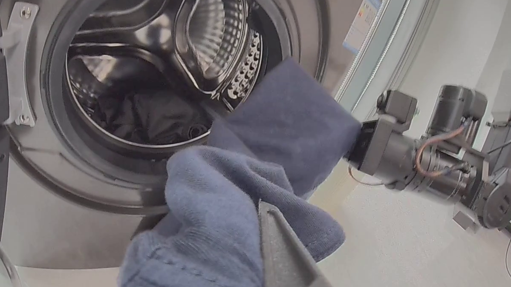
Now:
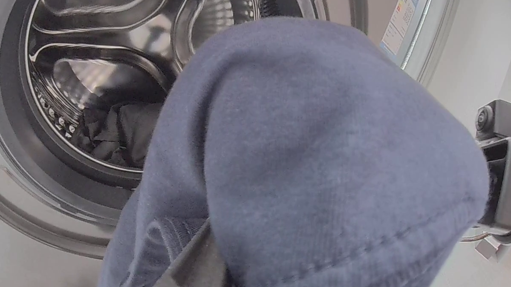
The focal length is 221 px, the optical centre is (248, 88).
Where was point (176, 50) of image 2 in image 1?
[176, 41]
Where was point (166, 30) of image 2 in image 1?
[166, 27]
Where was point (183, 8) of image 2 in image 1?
[180, 9]
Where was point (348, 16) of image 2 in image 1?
[316, 24]
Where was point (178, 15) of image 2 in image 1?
[177, 15]
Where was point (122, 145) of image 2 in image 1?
[139, 127]
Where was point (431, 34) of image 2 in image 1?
[415, 16]
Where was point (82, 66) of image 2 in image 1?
[91, 61]
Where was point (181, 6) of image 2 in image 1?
[179, 7]
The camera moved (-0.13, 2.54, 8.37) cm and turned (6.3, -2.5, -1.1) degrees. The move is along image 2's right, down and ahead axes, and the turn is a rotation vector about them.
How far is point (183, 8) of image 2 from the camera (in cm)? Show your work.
In image 1: (180, 9)
Lens distortion: too large to triangulate
Depth by eye ≈ 40.2 cm
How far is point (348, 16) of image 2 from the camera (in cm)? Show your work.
In image 1: (316, 24)
Lens distortion: too large to triangulate
Depth by eye ≈ 22.6 cm
